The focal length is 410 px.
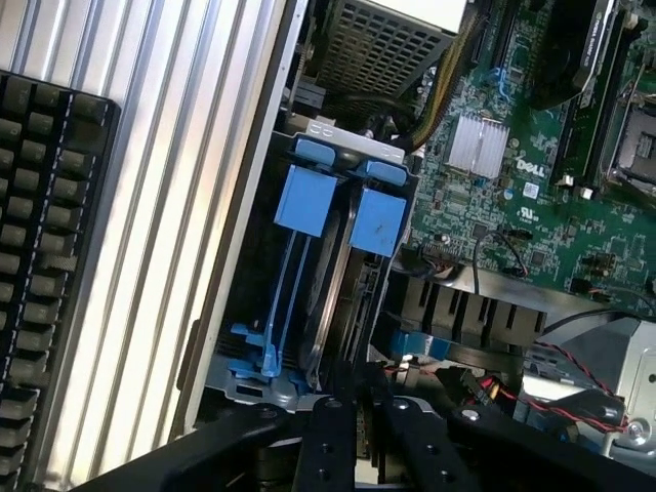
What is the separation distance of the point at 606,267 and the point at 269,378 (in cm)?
30.7

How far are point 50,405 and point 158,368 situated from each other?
80 millimetres

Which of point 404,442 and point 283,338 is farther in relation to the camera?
point 283,338

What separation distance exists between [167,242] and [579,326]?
13.97 inches

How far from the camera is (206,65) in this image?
31.9 centimetres

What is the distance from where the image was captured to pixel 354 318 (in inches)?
7.26

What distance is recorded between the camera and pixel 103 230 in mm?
310

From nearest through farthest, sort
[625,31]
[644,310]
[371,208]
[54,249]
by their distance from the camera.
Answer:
[371,208] < [54,249] < [625,31] < [644,310]

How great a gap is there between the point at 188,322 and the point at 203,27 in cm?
23.5

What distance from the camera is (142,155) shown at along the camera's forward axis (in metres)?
0.313

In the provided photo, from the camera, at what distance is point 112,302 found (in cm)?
31.4

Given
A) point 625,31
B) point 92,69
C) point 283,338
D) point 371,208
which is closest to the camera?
point 371,208

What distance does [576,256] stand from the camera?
1.144 feet

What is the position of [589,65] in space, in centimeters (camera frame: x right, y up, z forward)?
(17.6, 12.4, 26.7)

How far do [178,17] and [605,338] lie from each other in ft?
1.313

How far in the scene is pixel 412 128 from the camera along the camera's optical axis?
0.251 m

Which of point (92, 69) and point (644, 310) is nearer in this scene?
point (92, 69)

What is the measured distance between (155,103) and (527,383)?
33.7 cm

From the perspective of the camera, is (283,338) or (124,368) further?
(124,368)

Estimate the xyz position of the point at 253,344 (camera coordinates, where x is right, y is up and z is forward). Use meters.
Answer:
(-0.038, -0.049, 0.208)

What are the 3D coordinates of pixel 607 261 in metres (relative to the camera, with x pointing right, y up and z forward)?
(0.239, -0.010, 0.340)

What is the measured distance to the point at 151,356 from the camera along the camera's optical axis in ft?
1.051

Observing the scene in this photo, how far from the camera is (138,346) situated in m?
0.318
